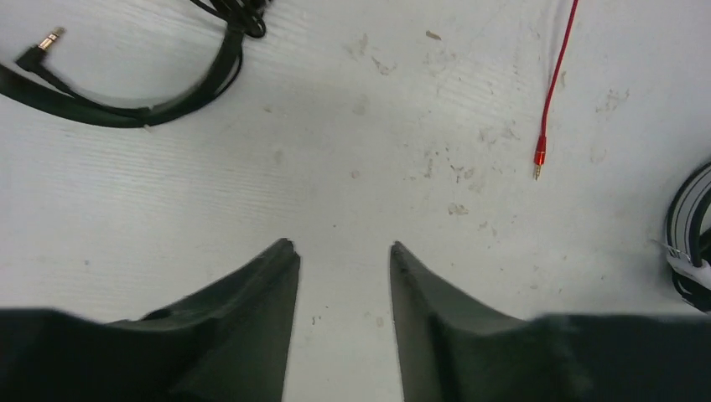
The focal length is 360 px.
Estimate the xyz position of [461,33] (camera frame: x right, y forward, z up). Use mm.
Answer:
(77, 256, 122)

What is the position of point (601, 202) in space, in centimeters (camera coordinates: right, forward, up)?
(25.3, 36.6, 0.3)

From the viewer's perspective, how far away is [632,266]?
1.391 ft

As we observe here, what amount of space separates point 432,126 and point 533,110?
0.310ft

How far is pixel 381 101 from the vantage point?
0.255 m

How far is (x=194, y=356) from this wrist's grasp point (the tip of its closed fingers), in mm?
92

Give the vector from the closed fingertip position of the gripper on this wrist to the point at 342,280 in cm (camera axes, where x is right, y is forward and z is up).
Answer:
(-0.4, 15.3, -4.6)

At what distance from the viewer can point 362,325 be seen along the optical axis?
32.7 cm

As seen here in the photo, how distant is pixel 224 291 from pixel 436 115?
22.4 cm

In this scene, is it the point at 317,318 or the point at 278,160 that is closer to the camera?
the point at 278,160

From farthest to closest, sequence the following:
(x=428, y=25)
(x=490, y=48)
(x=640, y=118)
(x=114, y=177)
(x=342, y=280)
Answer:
(x=640, y=118), (x=342, y=280), (x=490, y=48), (x=428, y=25), (x=114, y=177)

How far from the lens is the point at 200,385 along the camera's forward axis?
0.064 m

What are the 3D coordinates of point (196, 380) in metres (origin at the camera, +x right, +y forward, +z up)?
(-0.027, 0.062, -0.030)

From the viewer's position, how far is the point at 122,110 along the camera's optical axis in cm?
20.6

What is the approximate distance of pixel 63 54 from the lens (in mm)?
191

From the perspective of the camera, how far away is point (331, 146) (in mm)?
256

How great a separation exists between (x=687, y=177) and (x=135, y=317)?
55.4 centimetres

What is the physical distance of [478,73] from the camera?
0.888 ft

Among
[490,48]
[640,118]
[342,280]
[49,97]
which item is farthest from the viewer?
[640,118]

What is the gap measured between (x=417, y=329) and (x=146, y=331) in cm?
6.1

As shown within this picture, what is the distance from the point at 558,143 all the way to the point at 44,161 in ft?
1.244

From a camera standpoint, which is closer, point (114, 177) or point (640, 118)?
point (114, 177)

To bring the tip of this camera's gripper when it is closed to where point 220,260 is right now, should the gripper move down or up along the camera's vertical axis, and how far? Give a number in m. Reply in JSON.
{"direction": "down", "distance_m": 0.023}

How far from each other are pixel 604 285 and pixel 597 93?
233 millimetres

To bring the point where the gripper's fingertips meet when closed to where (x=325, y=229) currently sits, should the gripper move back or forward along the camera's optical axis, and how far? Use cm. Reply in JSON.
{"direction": "forward", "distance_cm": 13.0}

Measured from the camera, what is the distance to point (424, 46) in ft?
0.823

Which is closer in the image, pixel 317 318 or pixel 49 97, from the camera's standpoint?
pixel 49 97
